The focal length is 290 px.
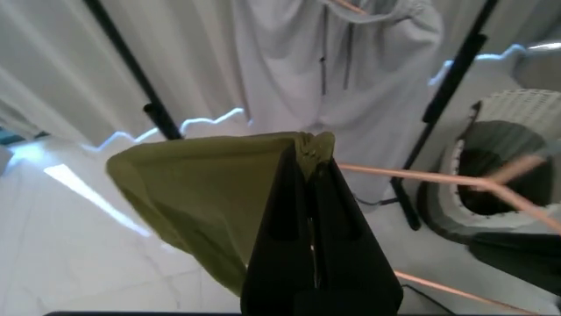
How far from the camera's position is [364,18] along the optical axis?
0.402m

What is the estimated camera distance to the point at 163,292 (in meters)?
1.101

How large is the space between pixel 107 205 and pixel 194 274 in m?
0.540

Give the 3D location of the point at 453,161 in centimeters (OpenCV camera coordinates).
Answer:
(48.6, 0.6, 78.8)

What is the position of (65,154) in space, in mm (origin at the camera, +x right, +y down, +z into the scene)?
(-1100, -29, 1452)

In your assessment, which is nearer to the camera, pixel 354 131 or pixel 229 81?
pixel 354 131

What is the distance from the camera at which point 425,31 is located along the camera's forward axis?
39.9cm

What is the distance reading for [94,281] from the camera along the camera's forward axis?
113.5 centimetres

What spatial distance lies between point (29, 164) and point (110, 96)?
24.23 inches

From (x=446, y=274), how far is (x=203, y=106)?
129.0cm

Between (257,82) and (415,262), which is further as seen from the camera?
(415,262)

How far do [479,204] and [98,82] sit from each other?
1.645 m

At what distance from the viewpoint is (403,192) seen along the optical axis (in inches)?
47.21

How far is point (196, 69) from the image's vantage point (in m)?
1.265

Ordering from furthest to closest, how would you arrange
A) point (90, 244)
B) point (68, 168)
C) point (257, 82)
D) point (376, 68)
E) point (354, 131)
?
point (68, 168)
point (90, 244)
point (257, 82)
point (354, 131)
point (376, 68)

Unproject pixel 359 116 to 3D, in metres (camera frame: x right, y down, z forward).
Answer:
(0.171, -0.091, 0.602)

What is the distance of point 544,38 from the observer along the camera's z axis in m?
1.390

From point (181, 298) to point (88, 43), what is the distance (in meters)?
1.032

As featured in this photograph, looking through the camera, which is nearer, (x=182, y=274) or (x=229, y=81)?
(x=182, y=274)

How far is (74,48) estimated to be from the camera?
106.4 cm

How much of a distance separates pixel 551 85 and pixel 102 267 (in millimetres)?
2187

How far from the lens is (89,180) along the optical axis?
1.369m

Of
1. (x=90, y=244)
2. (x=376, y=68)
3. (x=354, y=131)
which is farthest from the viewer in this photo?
(x=90, y=244)
